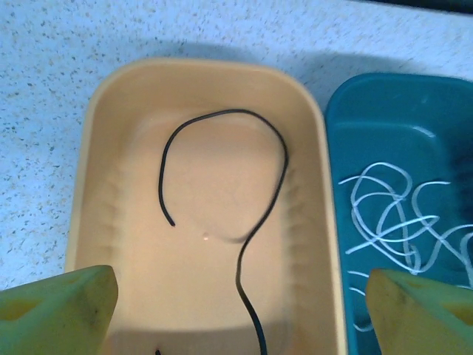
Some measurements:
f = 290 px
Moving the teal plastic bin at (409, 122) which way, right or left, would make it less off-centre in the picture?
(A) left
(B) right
(A) left
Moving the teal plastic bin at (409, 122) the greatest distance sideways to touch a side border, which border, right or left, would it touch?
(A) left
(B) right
(A) left
